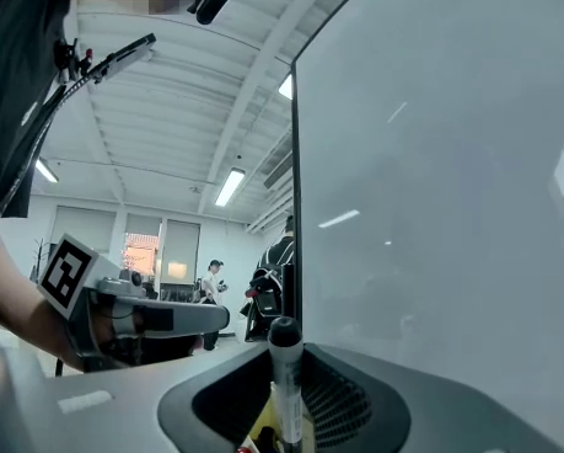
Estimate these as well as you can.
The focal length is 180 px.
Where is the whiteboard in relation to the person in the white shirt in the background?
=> The whiteboard is to the right of the person in the white shirt.
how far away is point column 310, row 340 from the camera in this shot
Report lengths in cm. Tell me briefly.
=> I'd say 23 cm.
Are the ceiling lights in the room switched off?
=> No, they are on.
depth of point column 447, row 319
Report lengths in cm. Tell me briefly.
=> Roughly 10 cm from the viewpoint.
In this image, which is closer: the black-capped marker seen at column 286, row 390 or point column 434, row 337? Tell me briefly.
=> The black-capped marker seen at column 286, row 390 is closer to the camera.
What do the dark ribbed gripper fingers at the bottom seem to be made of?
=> Rubber or soft plastic
